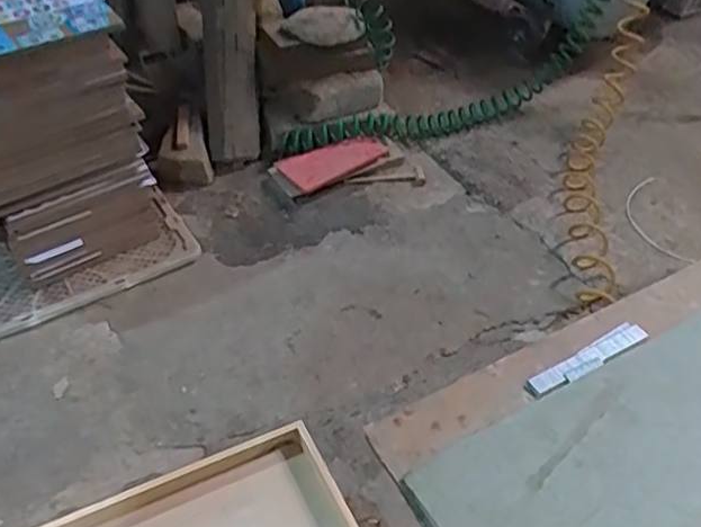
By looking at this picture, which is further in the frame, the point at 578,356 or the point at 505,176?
the point at 505,176

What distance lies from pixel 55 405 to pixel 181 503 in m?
0.36

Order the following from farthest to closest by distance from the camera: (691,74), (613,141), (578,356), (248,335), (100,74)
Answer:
1. (691,74)
2. (613,141)
3. (248,335)
4. (100,74)
5. (578,356)

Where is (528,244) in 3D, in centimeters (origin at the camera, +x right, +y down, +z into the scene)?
(34.1, -3.6, 132.6)

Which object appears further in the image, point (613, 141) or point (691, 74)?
point (691, 74)

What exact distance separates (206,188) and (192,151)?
97mm

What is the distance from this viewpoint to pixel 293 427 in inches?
35.01

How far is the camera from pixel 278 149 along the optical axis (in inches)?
58.84

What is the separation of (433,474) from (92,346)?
842mm

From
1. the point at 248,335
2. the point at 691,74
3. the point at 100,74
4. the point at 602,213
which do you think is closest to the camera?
the point at 100,74

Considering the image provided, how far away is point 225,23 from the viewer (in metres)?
1.35

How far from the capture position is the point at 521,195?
1.46 metres

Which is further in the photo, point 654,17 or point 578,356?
point 654,17

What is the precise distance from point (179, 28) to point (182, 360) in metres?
0.76

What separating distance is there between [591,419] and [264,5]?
1226 mm

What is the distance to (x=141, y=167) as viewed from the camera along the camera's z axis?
1217 millimetres

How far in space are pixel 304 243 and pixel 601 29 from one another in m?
0.89

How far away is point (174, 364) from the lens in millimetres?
1117

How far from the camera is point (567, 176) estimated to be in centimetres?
148.3

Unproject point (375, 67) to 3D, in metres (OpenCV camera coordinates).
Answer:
(0.055, -0.436, 1.535)

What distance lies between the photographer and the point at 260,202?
4.703 feet

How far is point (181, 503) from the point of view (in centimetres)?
83.4

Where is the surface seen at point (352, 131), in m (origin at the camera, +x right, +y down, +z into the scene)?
(0.005, -0.286, 1.493)
